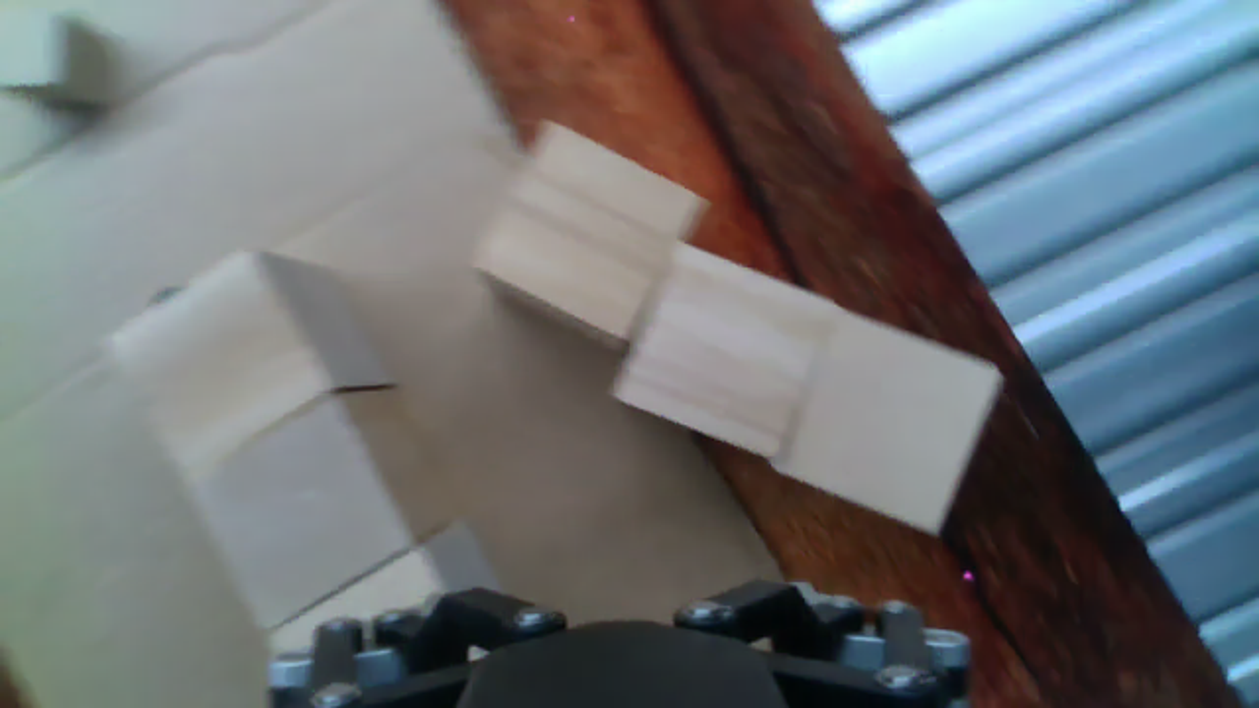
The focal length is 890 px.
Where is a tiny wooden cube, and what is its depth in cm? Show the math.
Pixel: (233, 353)
Endpoints: (148, 407), (345, 301)
Size in pixels = sqrt((345 - 148)**2 + (407 - 301)**2) = 224 px
Actual size ~ 8.2 cm
Distance = focal length * actual size / size in pixels = 890 * 8.2 / 224 = 32.6 cm
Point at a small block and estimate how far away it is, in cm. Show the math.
Pixel: (736, 327)
Endpoints: (645, 319), (804, 382)
Size in pixels = sqrt((804 - 645)**2 + (382 - 319)**2) = 171 px
Actual size ~ 5.8 cm
Distance = focal length * actual size / size in pixels = 890 * 5.8 / 171 = 30.2 cm
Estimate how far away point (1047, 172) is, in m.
0.360
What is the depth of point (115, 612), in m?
0.371
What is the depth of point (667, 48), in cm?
36.9
